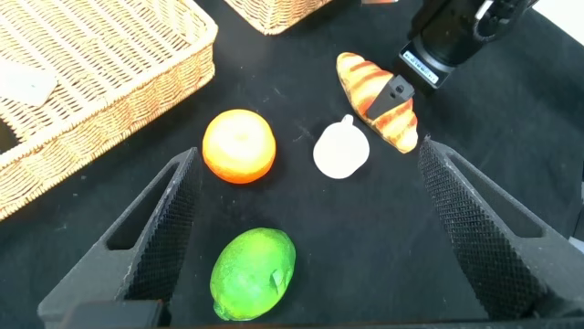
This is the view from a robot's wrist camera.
> If I drew a straight line from the croissant located at [363, 78] to the green fruit located at [254, 265], how long would it be in centimeters? Return JSON.
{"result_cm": 26.1}
> Can you estimate how wide the small white cup located at [341, 147] actually is in centimeters? Return JSON.
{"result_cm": 6.1}
